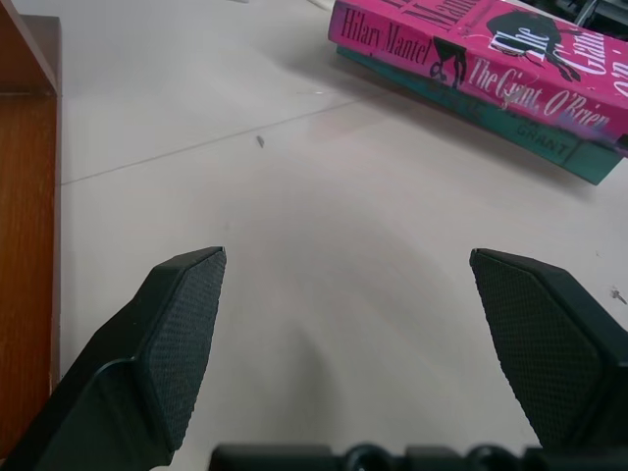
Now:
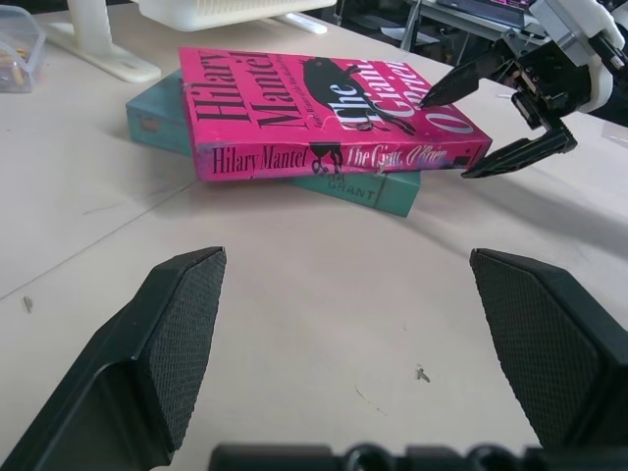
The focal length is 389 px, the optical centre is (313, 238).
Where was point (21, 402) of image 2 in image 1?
[261, 201]
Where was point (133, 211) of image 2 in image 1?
[339, 97]
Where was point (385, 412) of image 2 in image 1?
hidden
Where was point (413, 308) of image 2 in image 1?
[607, 235]
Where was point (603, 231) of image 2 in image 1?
out of view
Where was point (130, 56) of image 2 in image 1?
out of view
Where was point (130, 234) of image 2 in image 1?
[337, 112]
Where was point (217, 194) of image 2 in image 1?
[410, 101]
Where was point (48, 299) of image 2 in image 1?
[276, 140]
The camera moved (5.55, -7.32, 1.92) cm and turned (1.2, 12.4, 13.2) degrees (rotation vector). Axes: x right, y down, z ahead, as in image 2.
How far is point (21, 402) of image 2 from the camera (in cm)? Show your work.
Match in image 1: (261, 201)
Lens distortion: small
Without the rotation = (261, 201) rotated by (-1.2, -12.4, -13.2) degrees = (165, 231)
Disparity in y = 231 - 402 = -171 px
Pixels from centre = 231 - 238 = -7 px
Depth = (focal length * move down - pixels from centre * move ahead) / disparity = (389 * (-7.32) - (-7) * 1.92) / (-171) = (-2847.48 - (-13.44)) / (-171) = -2834.04 / (-171) = 16.6 cm
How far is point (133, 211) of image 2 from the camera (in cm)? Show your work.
Match in image 1: (339, 97)
Lens distortion: small
Without the rotation = (339, 97) rotated by (-1.2, -12.4, -13.2) degrees = (223, 111)
Disparity in y = 111 - 211 = -100 px
Pixels from centre = 111 - 238 = -127 px
Depth = (focal length * move down - pixels from centre * move ahead) / disparity = (389 * (-7.32) - (-127) * 1.92) / (-100) = (-2847.48 - (-243.84)) / (-100) = -2603.64 / (-100) = 26.0 cm
